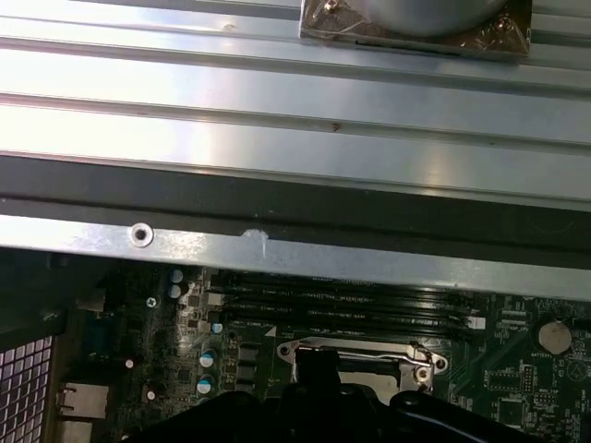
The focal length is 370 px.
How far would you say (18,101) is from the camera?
24.1 cm

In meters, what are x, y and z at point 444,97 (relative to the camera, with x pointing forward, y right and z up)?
(0.258, 0.106, 0.091)

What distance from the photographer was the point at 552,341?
218 mm

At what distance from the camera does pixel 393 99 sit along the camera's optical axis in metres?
0.256

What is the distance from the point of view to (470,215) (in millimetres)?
75

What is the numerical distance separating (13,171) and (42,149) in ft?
0.663

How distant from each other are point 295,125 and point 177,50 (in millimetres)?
95

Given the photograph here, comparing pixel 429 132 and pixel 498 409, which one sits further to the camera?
pixel 429 132

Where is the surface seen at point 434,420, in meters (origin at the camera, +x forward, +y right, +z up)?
(0.102, 0.039, -0.055)

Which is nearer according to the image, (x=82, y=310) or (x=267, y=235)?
(x=267, y=235)

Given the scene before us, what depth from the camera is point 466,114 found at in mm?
257

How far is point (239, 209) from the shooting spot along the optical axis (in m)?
0.074

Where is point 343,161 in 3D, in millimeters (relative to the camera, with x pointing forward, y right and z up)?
(248, 32, 44)

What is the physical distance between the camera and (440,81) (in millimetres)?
258

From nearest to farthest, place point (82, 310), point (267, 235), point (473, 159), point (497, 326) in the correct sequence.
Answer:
point (267, 235) < point (82, 310) < point (497, 326) < point (473, 159)

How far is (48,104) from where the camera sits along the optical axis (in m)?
0.241

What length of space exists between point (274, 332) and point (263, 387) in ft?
0.109

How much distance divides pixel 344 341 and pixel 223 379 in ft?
0.251

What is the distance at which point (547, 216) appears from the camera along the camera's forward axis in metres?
0.075

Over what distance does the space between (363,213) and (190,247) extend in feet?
0.118

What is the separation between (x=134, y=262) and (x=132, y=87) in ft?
0.385

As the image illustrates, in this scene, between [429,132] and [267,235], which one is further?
[429,132]

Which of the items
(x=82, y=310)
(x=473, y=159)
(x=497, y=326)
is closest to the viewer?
(x=82, y=310)
